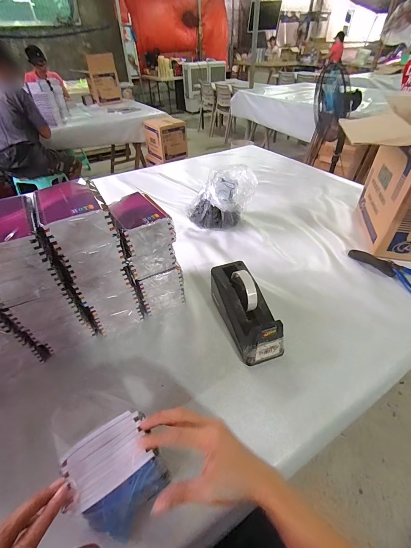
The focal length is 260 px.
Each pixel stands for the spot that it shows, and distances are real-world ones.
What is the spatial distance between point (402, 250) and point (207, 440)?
2.252ft

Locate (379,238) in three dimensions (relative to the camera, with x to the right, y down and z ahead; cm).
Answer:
(45.5, -9.3, 67.8)

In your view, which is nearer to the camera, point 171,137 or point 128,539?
point 128,539

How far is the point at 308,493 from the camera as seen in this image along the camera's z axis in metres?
0.95

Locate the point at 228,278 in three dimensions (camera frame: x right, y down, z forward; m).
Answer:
(0.049, 0.010, 0.540)

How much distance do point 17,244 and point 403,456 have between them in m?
1.45

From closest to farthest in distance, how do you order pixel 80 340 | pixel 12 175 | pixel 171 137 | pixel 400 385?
pixel 80 340 < pixel 400 385 < pixel 12 175 < pixel 171 137

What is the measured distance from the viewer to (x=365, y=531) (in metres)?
0.88

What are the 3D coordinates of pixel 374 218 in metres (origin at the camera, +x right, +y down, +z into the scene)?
(0.471, -0.155, 0.723)

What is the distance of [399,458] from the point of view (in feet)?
3.35

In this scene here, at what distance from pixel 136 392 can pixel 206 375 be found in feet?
0.42

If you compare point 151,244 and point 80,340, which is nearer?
point 151,244

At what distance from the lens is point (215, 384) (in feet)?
1.52

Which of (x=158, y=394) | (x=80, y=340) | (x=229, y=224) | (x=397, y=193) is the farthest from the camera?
(x=229, y=224)

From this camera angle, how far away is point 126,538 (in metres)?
0.32

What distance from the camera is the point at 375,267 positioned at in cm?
67.0

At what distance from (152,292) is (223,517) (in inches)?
14.65

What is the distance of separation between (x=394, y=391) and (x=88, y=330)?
4.441 ft

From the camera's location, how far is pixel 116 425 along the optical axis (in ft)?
0.98

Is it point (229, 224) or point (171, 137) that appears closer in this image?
point (229, 224)

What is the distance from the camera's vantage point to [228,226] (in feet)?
2.68

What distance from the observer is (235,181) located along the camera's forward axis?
2.589 feet

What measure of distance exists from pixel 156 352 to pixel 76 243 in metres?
0.26
